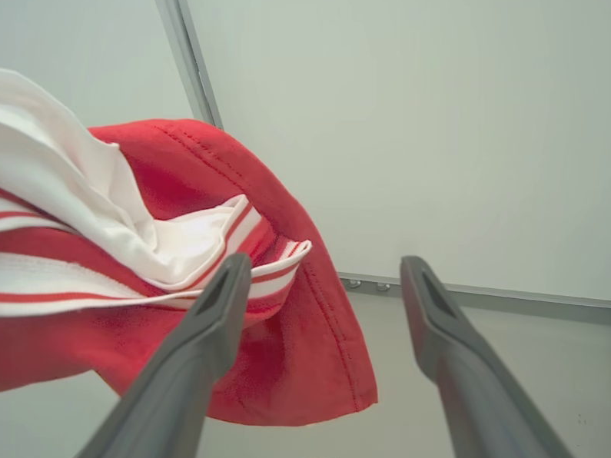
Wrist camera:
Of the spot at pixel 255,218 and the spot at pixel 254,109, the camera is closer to the spot at pixel 255,218.
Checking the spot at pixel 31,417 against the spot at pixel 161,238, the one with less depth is the spot at pixel 161,238.
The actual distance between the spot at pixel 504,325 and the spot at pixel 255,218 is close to 0.850 meters.
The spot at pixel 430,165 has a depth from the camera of 0.796 meters.
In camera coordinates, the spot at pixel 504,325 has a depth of 0.845 meters.
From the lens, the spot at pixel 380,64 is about 0.748 meters away.
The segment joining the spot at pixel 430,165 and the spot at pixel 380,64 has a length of 0.229 meters.
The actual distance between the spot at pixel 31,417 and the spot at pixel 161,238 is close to 0.680 meters.
